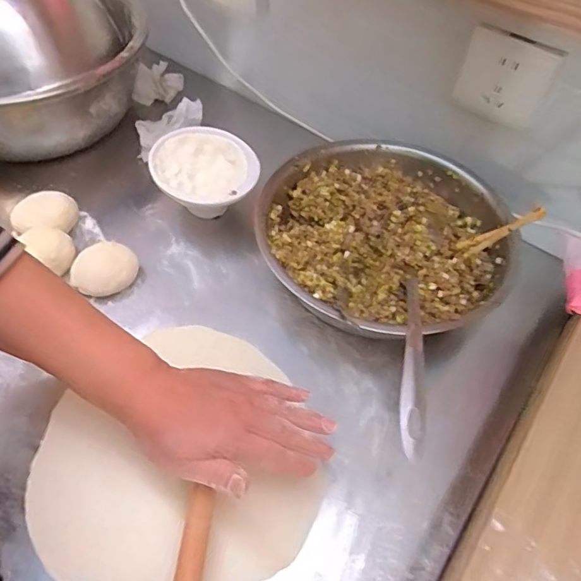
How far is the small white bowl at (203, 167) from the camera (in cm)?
57.9
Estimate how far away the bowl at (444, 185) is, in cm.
51.0
